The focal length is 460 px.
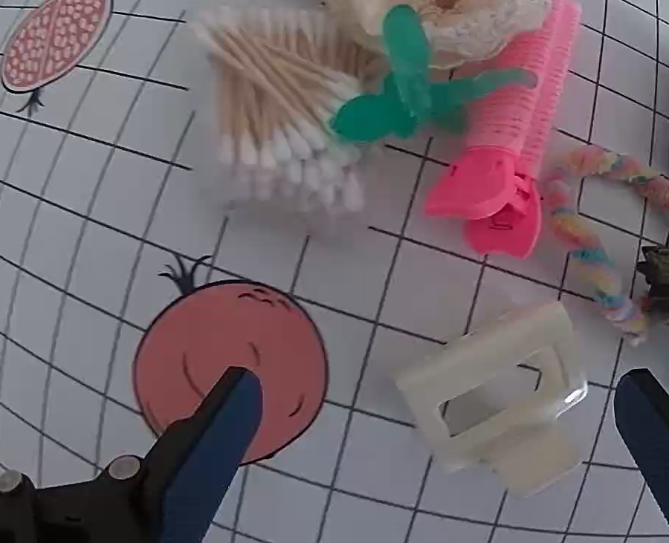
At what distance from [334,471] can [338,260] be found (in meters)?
0.070

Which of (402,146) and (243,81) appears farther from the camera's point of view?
(402,146)

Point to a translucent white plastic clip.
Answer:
(497, 398)

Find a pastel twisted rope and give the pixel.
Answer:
(563, 213)

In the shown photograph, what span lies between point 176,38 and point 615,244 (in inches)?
7.52

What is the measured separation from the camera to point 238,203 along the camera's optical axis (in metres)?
0.154

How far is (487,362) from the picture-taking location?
0.114 metres

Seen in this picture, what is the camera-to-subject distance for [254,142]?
126 millimetres

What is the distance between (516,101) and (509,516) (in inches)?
5.48

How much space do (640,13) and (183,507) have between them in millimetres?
248

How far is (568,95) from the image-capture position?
0.150 meters

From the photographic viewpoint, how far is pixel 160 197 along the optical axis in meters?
0.156

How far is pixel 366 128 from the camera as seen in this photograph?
119 millimetres

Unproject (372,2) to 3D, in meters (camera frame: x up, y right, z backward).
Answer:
(0.075, 0.007, -0.112)

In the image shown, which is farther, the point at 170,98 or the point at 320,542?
the point at 170,98

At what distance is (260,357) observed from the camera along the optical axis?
147 mm

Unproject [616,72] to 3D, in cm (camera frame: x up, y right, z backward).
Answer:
(8.4, 11.4, -15.0)

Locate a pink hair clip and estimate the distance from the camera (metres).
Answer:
[512,131], 0.121 metres

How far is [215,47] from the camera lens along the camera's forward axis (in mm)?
132
